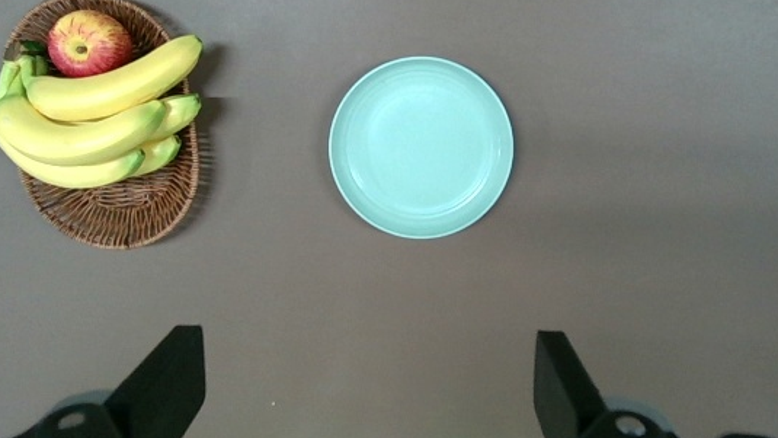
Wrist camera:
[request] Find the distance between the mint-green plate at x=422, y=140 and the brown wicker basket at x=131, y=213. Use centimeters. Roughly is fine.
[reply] Around 34cm.
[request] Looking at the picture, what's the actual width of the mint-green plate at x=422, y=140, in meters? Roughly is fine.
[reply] I'd put it at 0.20m.
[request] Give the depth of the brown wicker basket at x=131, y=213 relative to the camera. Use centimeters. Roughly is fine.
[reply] The brown wicker basket at x=131, y=213 sits about 65cm away.
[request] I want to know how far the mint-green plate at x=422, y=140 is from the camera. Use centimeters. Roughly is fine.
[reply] 63cm, roughly.
